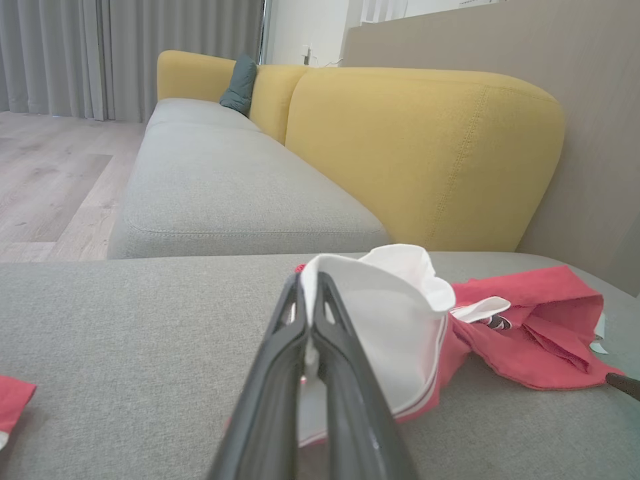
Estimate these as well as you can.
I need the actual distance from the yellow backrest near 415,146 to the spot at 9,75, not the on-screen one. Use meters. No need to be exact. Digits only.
3.7

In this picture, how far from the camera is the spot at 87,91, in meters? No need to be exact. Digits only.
2.9

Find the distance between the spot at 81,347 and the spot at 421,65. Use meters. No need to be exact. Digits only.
1.3

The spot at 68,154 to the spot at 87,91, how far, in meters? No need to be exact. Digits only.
1.5

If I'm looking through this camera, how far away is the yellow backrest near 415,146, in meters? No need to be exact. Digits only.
0.7

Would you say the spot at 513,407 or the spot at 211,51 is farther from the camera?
spot at 211,51

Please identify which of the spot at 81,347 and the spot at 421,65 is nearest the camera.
spot at 81,347

